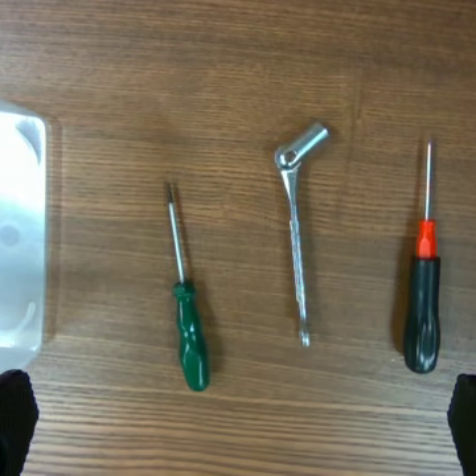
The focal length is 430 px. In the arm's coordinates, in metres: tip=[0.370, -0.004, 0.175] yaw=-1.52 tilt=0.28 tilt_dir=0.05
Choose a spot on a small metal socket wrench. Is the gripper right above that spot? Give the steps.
Small metal socket wrench: pixel (296, 251)
Spot straight below the gripper: (244, 246)
Offset right in the picture ≈ 0.034 m
Offset up in the picture ≈ -0.004 m
Picture right, in the arm's axes = (cos(yaw), sin(yaw)) = (cos(-1.52), sin(-1.52)) = (0.051, -0.999)
Picture up, in the arm's axes = (-sin(yaw), cos(yaw)) = (0.999, 0.051)
Move = offset right × picture right + offset up × picture up = 0.034 × (0.051, -0.999) + (-0.004) × (0.999, 0.051) = (-0.002, -0.034) m
Goal = tip + move = (0.370, -0.004) + (-0.002, -0.034) = (0.368, -0.038) m
Length of the move = √((-0.002)² + (-0.034)²) = 0.034 m
Lined up (within 0.02 m)? 0.034 ≥ 0.02, so no
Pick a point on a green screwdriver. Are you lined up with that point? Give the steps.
Green screwdriver: pixel (188, 345)
Spot straight below the gripper: (244, 246)
Offset right in the picture ≈ -0.036 m
Offset up in the picture ≈ -0.064 m
Picture right, in the arm's axes = (cos(yaw), sin(yaw)) = (cos(-1.52), sin(-1.52)) = (0.051, -0.999)
Picture up, in the arm's axes = (-sin(yaw), cos(yaw)) = (0.999, 0.051)
Move = offset right × picture right + offset up × picture up = -0.036 × (0.051, -0.999) + (-0.064) × (0.999, 0.051) = (-0.066, 0.033) m
Goal = tip + move = (0.370, -0.004) + (-0.066, 0.033) = (0.304, 0.029) m
Length of the move = √((-0.066)² + 0.033²) = 0.074 m
Lined up (within 0.02 m)? 0.074 ≥ 0.02, so no
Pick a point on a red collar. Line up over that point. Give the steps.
Red collar: pixel (426, 241)
Spot straight below the gripper: (244, 246)
Offset right in the picture ≈ 0.112 m
Offset up in the picture ≈ 0.006 m
Picture right, in the arm's axes = (cos(yaw), sin(yaw)) = (cos(-1.52), sin(-1.52)) = (0.051, -0.999)
Picture up, in the arm's axes = (-sin(yaw), cos(yaw)) = (0.999, 0.051)
Move = offset right × picture right + offset up × picture up = 0.112 × (0.051, -0.999) + 0.006 × (0.999, 0.051) = (0.012, -0.112) m
Goal = tip + move = (0.370, -0.004) + (0.012, -0.112) = (0.382, -0.116) m
Length of the move = √(0.012² + (-0.112)²) = 0.113 m
Lined up already (within 0.02 m)? 0.113 ≥ 0.02, so no
